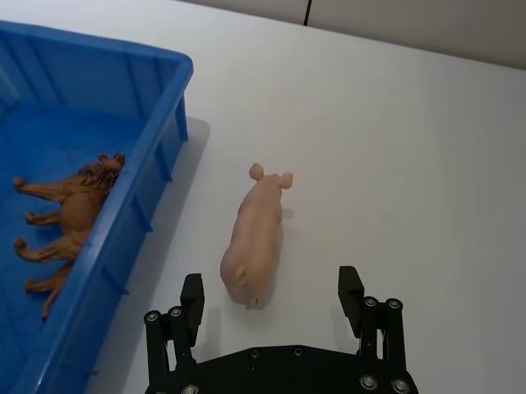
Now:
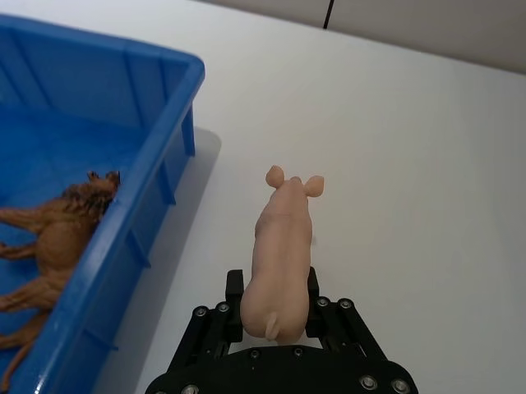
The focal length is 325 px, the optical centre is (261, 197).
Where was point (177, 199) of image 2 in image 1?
[174, 177]
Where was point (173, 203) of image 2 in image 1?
[170, 181]
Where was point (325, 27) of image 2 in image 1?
[305, 24]
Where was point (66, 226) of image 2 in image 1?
[84, 197]
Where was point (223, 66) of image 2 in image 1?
[212, 62]
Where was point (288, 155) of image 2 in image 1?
[269, 139]
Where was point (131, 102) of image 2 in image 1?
[132, 95]
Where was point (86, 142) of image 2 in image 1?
[94, 131]
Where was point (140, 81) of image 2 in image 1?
[139, 77]
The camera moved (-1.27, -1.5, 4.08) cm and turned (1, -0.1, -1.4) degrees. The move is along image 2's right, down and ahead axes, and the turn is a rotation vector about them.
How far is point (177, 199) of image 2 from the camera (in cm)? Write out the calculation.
Match in image 1: (174, 177)
Lens distortion: small
Without the rotation = (174, 177) rotated by (-1, 0.1, 1.4) degrees = (175, 181)
Parallax in y = 181 - 199 = -18 px
Pixels from centre = 181 - 197 = -16 px
Depth = (focal length * move down - pixels from centre * move ahead) / parallax = (325 * (-1.5) - (-16) * 4.08) / (-18) = (-487.5 - (-65.28)) / (-18) = -422.22 / (-18) = 23.5 cm
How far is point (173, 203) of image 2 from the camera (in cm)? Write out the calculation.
Match in image 1: (170, 181)
Lens distortion: small
Without the rotation = (170, 181) rotated by (-1, 0.1, 1.4) degrees = (171, 184)
Parallax in y = 184 - 203 = -19 px
Pixels from centre = 184 - 197 = -13 px
Depth = (focal length * move down - pixels from centre * move ahead) / parallax = (325 * (-1.5) - (-13) * 4.08) / (-19) = (-487.5 - (-53.04)) / (-19) = -434.46 / (-19) = 22.9 cm
